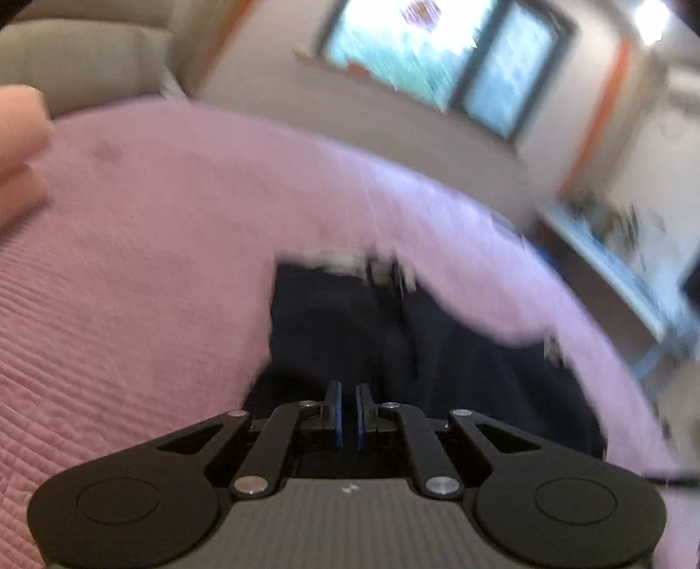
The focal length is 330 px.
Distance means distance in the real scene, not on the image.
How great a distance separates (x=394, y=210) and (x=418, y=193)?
1.137 ft

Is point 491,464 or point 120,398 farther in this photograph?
point 120,398

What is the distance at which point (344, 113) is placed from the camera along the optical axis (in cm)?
168.8

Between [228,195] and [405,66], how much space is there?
1.856 m

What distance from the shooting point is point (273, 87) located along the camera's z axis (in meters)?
1.553

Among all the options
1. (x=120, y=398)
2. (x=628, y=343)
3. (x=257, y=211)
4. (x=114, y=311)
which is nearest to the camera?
(x=120, y=398)

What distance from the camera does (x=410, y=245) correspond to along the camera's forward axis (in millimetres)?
626

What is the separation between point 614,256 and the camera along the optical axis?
1.720 m

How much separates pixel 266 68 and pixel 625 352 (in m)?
2.780

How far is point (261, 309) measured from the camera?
1.029 feet

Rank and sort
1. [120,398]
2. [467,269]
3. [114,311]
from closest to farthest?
[120,398], [114,311], [467,269]

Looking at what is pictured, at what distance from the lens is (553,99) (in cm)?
163.9

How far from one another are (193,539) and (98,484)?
1.17 inches

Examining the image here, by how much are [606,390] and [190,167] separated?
921 mm

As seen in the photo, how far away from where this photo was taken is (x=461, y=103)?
1.773 m

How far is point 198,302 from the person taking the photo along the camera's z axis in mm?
280

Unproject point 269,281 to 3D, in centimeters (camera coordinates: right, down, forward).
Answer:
(-8.9, -3.2, 35.2)

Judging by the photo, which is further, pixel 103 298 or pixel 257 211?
pixel 257 211

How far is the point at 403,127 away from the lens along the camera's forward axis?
5.783 feet

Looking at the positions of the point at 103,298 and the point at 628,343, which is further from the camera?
the point at 628,343

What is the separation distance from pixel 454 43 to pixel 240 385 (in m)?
2.335

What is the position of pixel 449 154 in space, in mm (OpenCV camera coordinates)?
(632, -1002, 1866)

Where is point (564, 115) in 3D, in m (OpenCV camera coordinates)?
(1.556, -1.426, 1.693)
